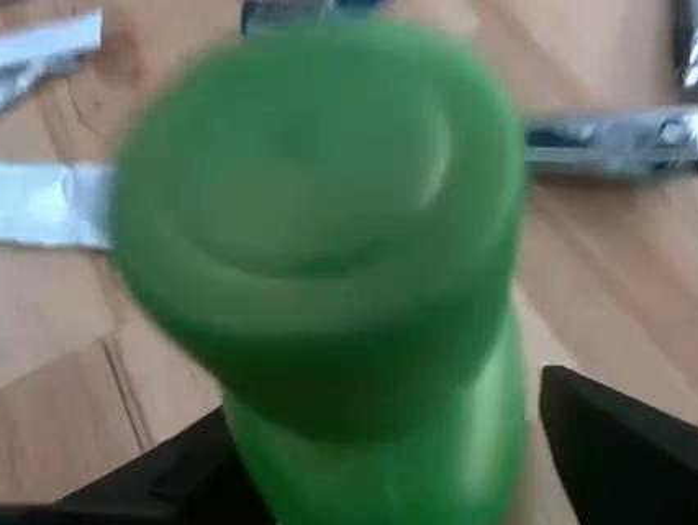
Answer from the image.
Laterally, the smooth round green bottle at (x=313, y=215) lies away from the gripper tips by 16 mm left.
